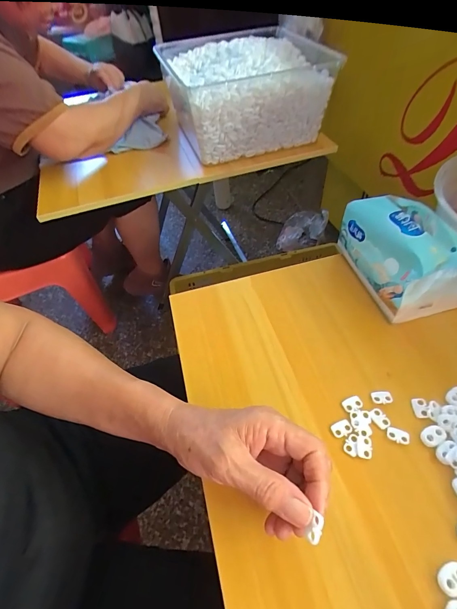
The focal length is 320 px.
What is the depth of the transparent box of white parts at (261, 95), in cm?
69.5
